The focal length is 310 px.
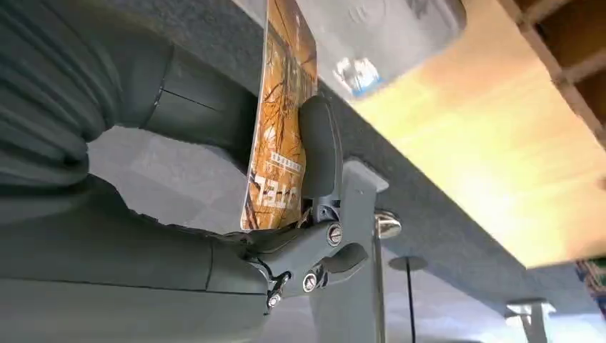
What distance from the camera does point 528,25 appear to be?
0.338 ft

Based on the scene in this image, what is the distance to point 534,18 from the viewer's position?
10.2 centimetres

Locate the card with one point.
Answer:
(281, 122)

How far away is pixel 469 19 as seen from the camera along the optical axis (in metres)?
0.187

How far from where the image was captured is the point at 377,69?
0.626ft

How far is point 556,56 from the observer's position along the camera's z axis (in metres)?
0.117

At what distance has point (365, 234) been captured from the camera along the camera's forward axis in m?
1.385

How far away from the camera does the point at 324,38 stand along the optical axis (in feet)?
0.595

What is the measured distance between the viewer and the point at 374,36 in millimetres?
175
